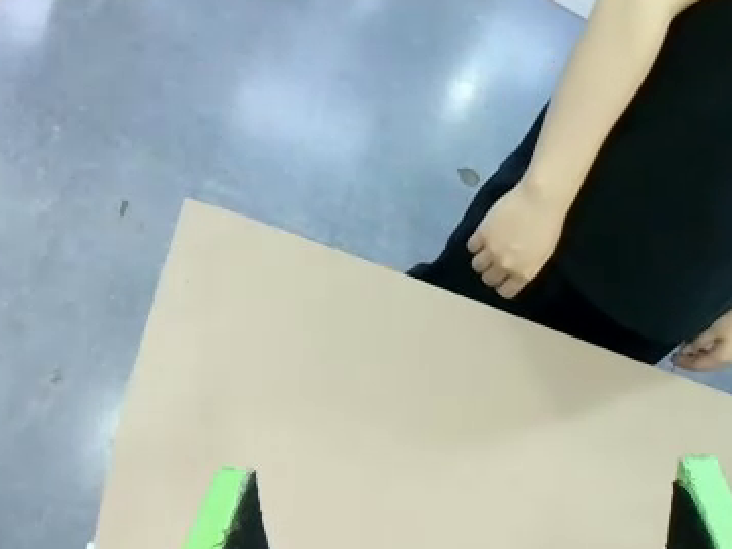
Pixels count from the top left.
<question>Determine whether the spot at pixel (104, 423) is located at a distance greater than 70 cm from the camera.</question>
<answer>yes</answer>
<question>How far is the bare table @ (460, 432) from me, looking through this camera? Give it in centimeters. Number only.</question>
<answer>63.0</answer>
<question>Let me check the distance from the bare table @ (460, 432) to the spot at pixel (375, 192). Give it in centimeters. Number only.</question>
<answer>136.5</answer>
